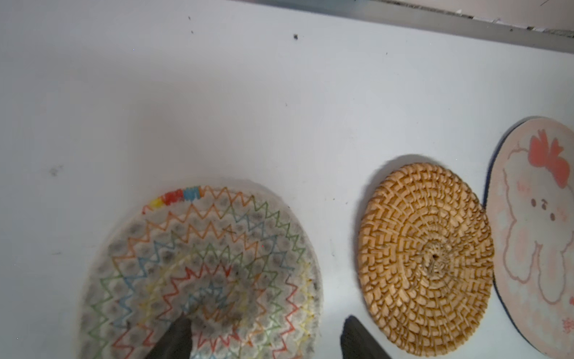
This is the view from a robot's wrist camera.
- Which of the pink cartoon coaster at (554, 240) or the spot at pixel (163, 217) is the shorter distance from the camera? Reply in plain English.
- It's the spot at pixel (163, 217).
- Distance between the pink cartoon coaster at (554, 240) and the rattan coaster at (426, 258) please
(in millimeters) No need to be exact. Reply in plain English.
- Roughly 137mm in a straight line.
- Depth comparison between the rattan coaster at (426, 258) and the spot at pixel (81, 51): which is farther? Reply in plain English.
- the rattan coaster at (426, 258)
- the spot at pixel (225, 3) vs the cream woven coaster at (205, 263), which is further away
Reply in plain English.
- The spot at pixel (225, 3), I'd say.
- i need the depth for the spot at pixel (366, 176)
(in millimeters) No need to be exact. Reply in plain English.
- 151mm.
